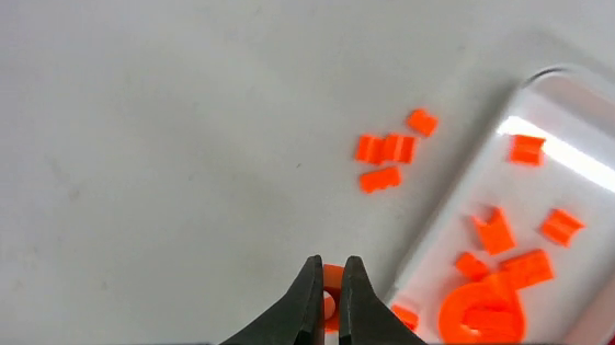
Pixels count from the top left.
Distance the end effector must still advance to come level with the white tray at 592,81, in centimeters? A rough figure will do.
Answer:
approximately 12 cm
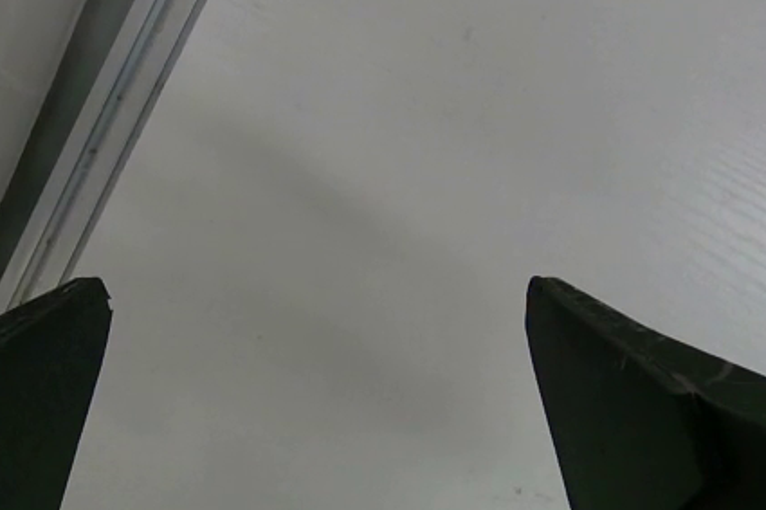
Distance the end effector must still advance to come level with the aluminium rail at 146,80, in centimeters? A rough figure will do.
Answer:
approximately 17 cm
